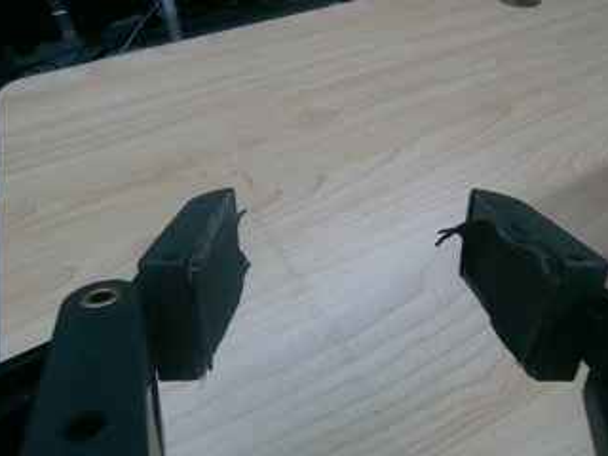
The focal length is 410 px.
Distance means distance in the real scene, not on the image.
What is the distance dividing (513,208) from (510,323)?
1.06 inches

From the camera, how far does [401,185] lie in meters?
0.281

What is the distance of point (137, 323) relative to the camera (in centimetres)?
6.6

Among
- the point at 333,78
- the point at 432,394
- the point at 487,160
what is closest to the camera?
the point at 432,394

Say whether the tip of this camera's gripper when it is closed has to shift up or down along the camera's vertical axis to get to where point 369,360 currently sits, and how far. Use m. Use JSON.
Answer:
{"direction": "down", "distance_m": 0.059}

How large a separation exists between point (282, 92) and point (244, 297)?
0.662 ft

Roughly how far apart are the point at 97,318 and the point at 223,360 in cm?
15.1

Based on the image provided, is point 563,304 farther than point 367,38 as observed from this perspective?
No

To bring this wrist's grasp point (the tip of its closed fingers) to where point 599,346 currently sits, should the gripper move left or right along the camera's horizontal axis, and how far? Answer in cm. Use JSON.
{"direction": "right", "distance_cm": 3.7}

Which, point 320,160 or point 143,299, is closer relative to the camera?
point 143,299

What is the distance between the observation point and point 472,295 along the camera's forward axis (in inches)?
8.86

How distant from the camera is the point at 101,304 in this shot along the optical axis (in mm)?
70

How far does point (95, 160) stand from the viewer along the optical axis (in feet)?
1.015

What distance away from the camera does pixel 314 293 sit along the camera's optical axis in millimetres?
231

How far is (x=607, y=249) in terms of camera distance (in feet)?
0.787

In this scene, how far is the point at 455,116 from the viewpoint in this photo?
12.91 inches

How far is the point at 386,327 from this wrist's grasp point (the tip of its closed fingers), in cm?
11.6

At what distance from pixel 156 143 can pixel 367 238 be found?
0.591 ft

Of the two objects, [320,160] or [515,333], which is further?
[320,160]

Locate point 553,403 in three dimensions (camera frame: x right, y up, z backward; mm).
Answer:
(117, -83, -187)

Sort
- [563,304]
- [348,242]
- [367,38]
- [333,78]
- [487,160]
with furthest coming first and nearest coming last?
[367,38]
[333,78]
[487,160]
[348,242]
[563,304]

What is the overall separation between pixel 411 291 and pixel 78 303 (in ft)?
0.614

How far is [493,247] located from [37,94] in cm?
41.0

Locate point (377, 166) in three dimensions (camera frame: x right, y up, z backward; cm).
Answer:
(5.3, 4.4, -29.5)

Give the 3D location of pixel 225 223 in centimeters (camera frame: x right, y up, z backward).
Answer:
(-1.8, 0.1, -9.5)

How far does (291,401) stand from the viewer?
0.637ft

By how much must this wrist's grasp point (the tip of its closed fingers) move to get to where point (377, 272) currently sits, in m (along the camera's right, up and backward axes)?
(0.028, -0.018, -0.124)
